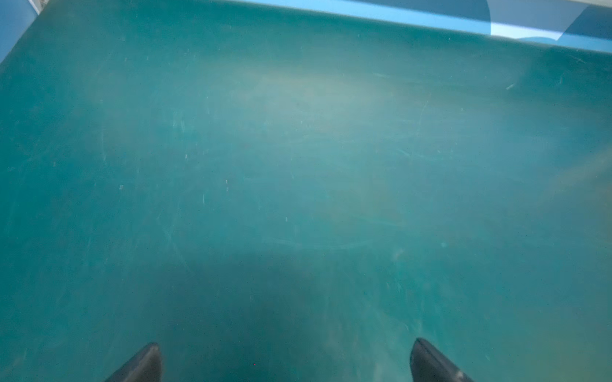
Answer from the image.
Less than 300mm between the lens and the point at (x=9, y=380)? yes
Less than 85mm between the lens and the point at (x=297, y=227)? no
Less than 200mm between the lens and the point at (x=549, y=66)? no
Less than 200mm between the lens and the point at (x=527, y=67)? no
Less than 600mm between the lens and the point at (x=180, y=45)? yes
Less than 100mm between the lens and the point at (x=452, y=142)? no
